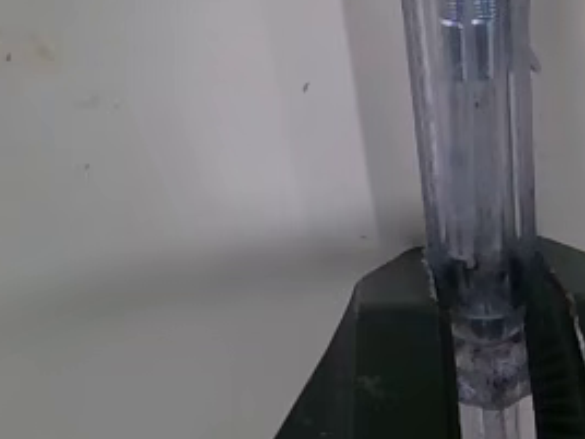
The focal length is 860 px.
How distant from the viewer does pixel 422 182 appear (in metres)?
0.095

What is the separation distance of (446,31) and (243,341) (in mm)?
48

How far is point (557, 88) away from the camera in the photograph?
9.1 cm

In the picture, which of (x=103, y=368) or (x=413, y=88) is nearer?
(x=413, y=88)

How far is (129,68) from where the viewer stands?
94 mm

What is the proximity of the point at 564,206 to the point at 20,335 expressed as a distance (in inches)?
2.69

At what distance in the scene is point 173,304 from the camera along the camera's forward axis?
0.107 m

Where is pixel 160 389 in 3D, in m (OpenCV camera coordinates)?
(-0.017, 0.022, 0.113)

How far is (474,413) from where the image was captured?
0.350ft

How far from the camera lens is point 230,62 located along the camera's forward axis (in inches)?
3.65

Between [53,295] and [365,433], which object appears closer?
[365,433]

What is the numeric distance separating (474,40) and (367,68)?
14mm

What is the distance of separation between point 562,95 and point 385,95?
20 mm

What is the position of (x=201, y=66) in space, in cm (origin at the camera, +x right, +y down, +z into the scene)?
(-1.0, -1.6, 9.3)

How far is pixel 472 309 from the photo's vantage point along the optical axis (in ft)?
0.316

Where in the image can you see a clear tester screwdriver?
(459, 51)

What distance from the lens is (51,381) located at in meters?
0.113
